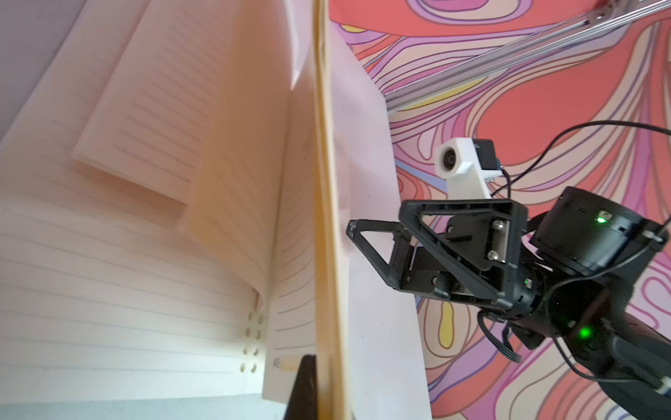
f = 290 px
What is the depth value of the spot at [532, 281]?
Around 26.5 centimeters
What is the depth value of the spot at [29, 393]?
Around 10.2 centimeters
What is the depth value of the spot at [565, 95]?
Around 61.4 centimeters
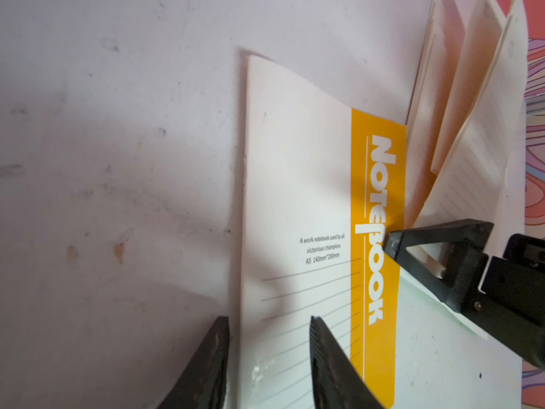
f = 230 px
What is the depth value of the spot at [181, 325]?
Around 8.8 centimeters
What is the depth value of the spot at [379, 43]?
Around 16.8 centimeters
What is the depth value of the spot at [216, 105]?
Around 9.4 centimeters
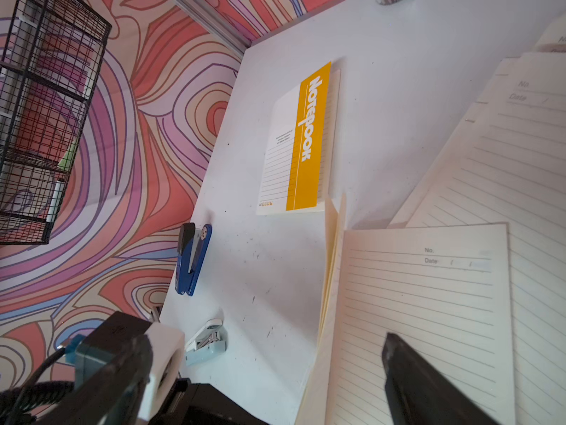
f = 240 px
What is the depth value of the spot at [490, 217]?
Around 19.9 centimeters
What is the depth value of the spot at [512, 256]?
Around 18.5 centimeters
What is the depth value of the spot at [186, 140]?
Around 62.0 centimeters
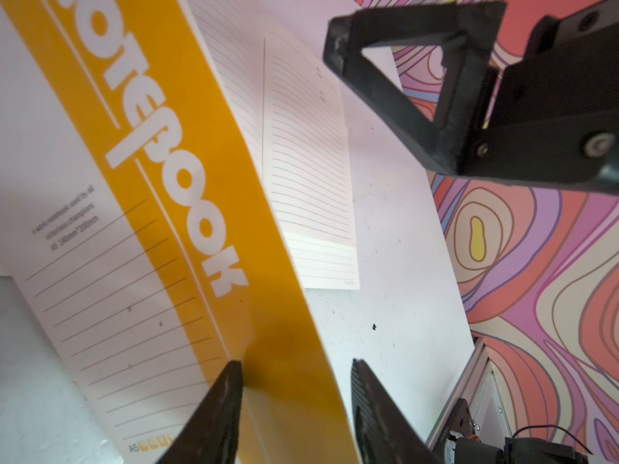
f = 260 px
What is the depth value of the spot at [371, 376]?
Around 8.5 centimeters
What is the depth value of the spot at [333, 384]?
Around 8.6 centimeters
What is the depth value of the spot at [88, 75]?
Around 8.7 centimeters
